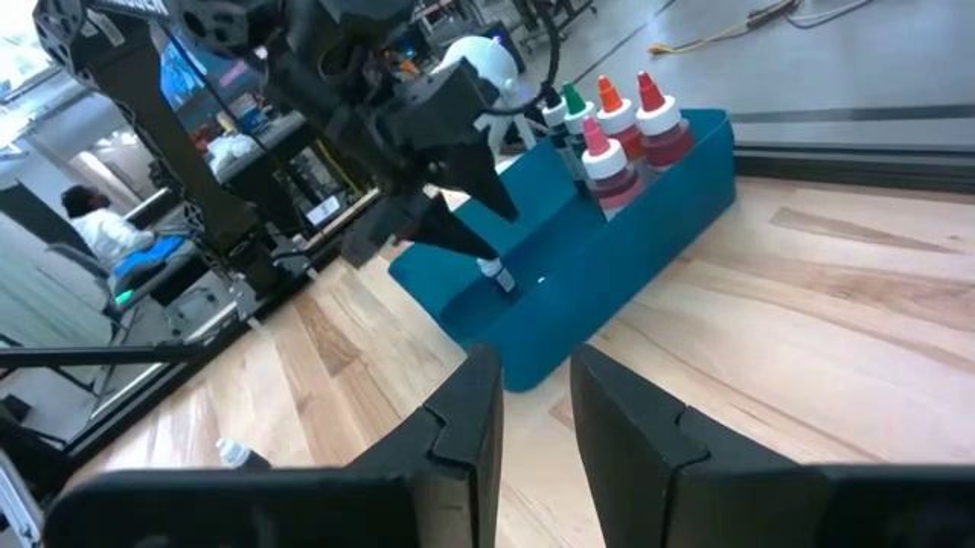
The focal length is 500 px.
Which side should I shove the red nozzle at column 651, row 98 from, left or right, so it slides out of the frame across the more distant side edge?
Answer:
Right
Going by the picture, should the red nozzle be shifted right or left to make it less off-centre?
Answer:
Left
